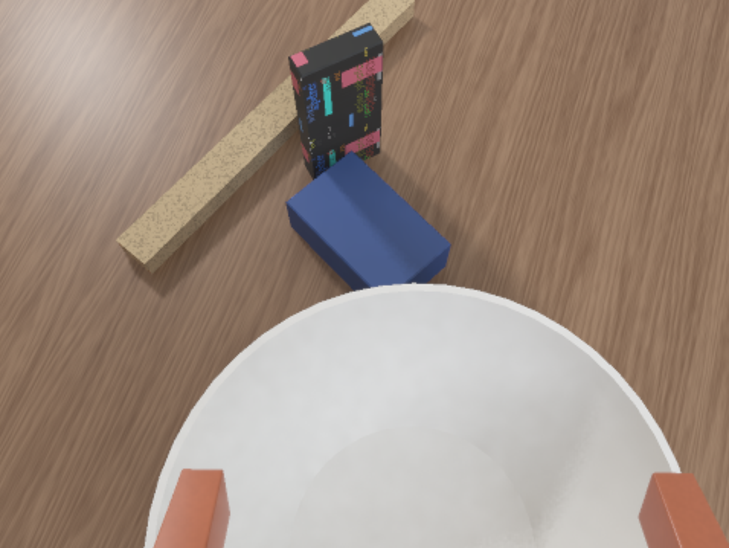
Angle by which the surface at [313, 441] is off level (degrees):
51
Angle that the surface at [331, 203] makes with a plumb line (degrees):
90
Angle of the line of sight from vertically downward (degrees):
22
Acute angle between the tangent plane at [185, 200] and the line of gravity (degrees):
90
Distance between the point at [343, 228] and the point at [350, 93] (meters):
0.06
